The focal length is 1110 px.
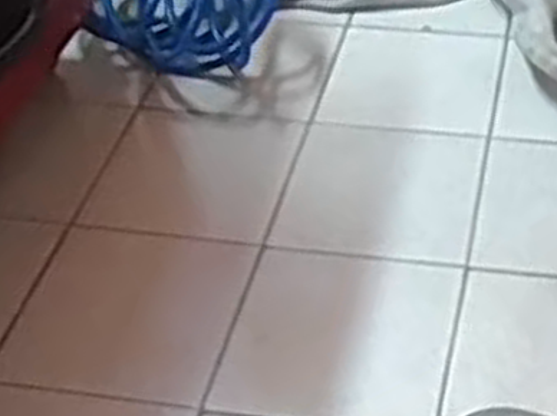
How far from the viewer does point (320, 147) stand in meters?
1.236

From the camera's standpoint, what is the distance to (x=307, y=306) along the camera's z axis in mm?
1046

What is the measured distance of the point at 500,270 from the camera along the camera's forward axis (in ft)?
3.467

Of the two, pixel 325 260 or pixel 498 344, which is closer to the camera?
pixel 498 344

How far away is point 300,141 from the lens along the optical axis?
1252 millimetres

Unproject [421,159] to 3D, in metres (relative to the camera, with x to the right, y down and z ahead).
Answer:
(0.156, -0.052, 1.201)

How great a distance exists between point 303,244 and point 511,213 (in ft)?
0.699

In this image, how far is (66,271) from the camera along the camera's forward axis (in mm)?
1130

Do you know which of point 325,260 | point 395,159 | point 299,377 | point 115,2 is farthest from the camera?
point 115,2

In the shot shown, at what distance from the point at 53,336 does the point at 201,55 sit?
17.43 inches

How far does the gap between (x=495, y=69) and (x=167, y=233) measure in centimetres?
45.1

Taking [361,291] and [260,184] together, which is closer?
[361,291]

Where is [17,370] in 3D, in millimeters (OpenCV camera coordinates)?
(-227, 143, 1012)

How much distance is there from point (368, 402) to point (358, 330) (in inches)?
3.24

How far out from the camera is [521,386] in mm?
936

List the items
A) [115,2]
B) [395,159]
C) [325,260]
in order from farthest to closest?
[115,2]
[395,159]
[325,260]

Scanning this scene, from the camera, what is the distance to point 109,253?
45.09 inches

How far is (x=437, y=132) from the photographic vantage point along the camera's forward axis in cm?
123.6

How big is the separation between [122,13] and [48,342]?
0.594 meters

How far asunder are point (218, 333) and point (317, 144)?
29.9 centimetres

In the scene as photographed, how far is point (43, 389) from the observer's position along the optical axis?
100.0 cm

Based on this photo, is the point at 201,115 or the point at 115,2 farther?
the point at 115,2

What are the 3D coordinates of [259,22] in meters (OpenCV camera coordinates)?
(-0.022, -0.220, 1.319)
